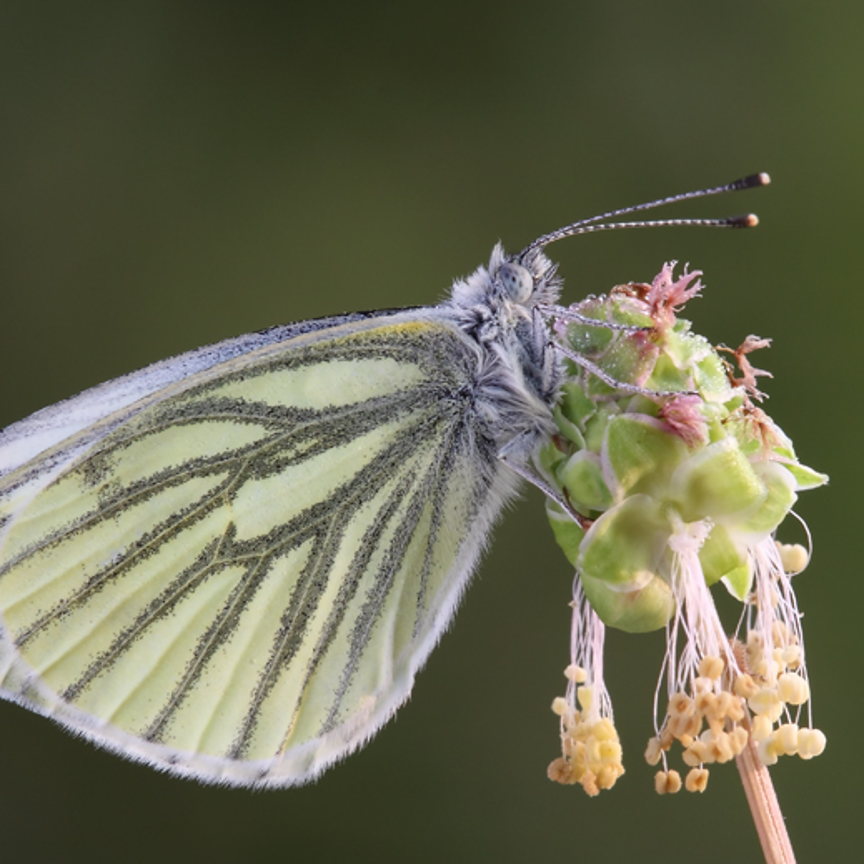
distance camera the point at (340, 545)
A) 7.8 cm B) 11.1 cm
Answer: A
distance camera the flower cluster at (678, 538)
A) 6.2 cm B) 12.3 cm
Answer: A
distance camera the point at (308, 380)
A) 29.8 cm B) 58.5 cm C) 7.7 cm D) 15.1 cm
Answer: C
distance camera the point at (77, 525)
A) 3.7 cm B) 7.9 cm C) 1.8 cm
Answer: B
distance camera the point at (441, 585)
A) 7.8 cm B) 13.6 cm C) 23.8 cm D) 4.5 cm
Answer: A
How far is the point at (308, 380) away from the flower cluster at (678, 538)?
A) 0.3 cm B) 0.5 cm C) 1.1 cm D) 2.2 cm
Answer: D
